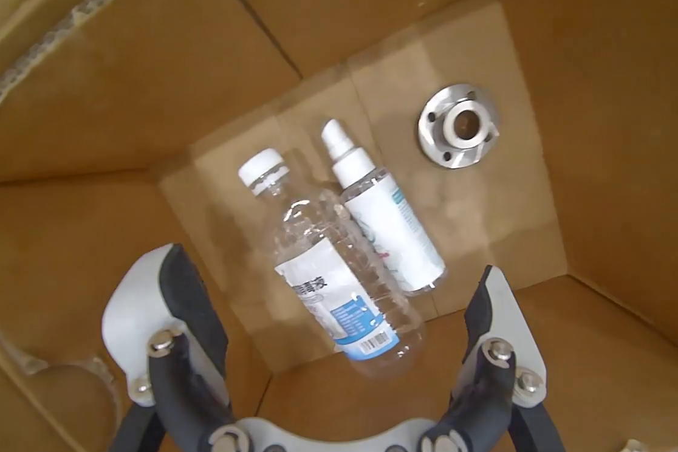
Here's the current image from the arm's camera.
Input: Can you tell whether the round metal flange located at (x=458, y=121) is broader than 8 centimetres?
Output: Nope
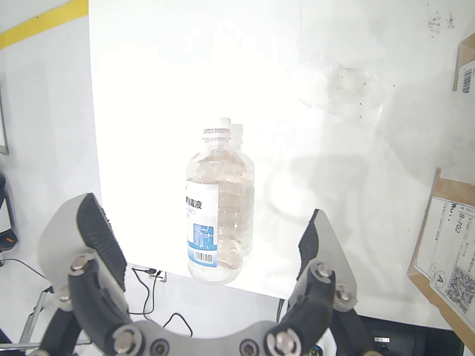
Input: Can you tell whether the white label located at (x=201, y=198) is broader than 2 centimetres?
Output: Yep
